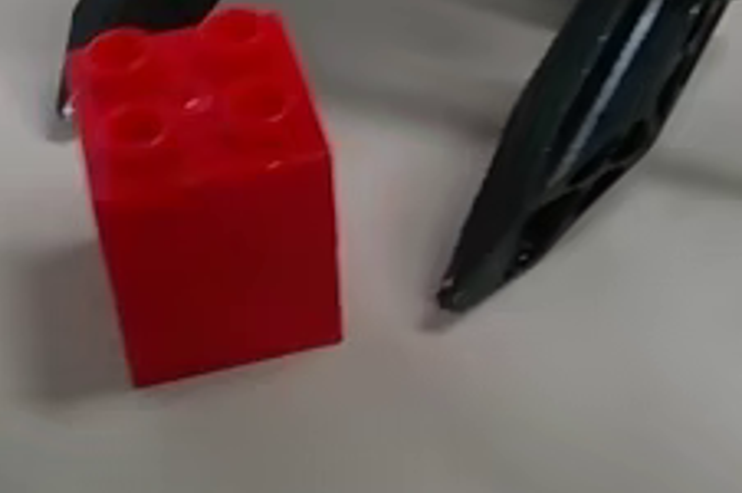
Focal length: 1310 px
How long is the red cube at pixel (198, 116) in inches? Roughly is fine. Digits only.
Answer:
2
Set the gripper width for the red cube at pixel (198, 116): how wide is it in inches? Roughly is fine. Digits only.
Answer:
1
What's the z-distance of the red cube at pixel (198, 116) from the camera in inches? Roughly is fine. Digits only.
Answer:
6
